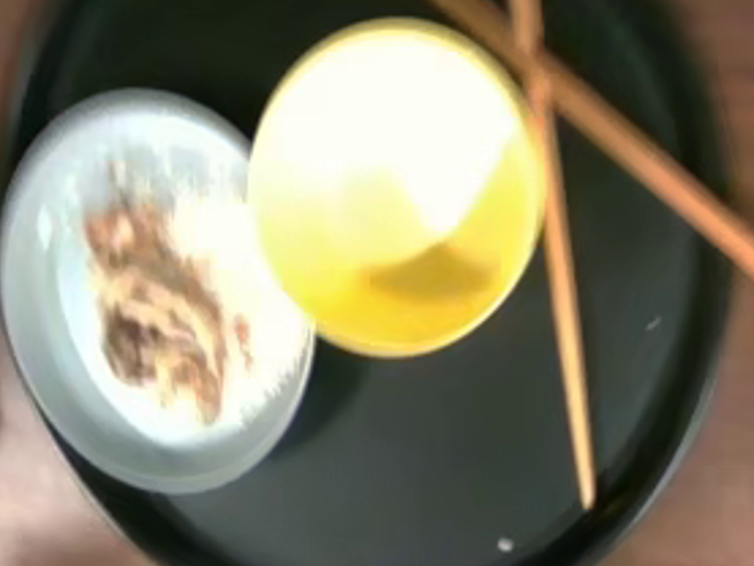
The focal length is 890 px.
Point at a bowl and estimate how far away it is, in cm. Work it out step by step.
Position in the image: (137, 142)
Edge pixels: (79, 105), (213, 485)
Span in pixels = √((213 − 79)² + (485 − 105)²) = 403 px
Real span ≈ 19.6 cm
Distance from the camera = focal length × real span ÷ span in pixels = 890 × 19.6 ÷ 403 = 43.3 cm
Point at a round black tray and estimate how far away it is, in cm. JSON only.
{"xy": [404, 526], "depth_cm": 41.9}
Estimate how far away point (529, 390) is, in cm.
37.8
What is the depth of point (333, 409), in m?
0.421
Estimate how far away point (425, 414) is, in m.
0.401
